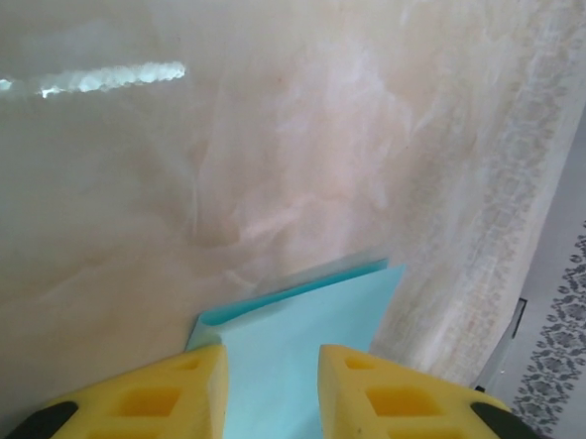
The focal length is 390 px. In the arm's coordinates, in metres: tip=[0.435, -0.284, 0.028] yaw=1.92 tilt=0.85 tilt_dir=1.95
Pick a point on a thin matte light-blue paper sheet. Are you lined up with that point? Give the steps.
Thin matte light-blue paper sheet: pixel (272, 335)
Where the gripper would land if lowered vertically: (245, 344)
Gap right in the picture ≈ 0.010 m
Gap up in the picture ≈ -0.004 m
Picture right, in the arm's axes = (cos(yaw), sin(yaw)) = (cos(1.92), sin(1.92)) = (-0.342, 0.940)
Picture up, in the arm's axes = (-sin(yaw), cos(yaw)) = (-0.940, -0.342)
Move = gap right * picture right + gap up * picture up = 0.010 * (-0.342, 0.940) + (-0.004) * (-0.940, -0.342) = (0.000, 0.011) m
Target = tip + move = (0.435, -0.284) + (0.000, 0.011) = (0.435, -0.273) m
Length of the move = sqrt(0.000^2 + 0.011^2) = 0.011 m
Lined up (within 0.02 m)? 0.011 < 0.02, so yes
